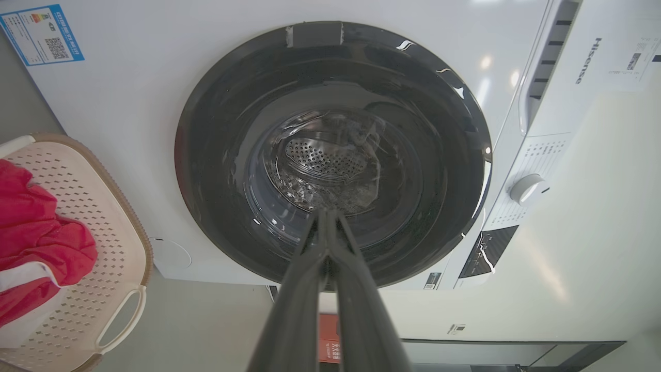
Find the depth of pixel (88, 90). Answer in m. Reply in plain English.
Pixel (88, 90) has a depth from the camera of 0.39m.
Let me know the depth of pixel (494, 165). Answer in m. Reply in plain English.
Measured from the camera, pixel (494, 165) is 0.46m away.
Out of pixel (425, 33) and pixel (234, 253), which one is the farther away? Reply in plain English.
Of pixel (425, 33) and pixel (234, 253), the camera is farther from pixel (234, 253).
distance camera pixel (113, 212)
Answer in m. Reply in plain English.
The z-distance from the camera to pixel (113, 212) is 0.43m.
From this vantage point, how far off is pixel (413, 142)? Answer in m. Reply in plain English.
The range from the camera to pixel (413, 142) is 0.40m.
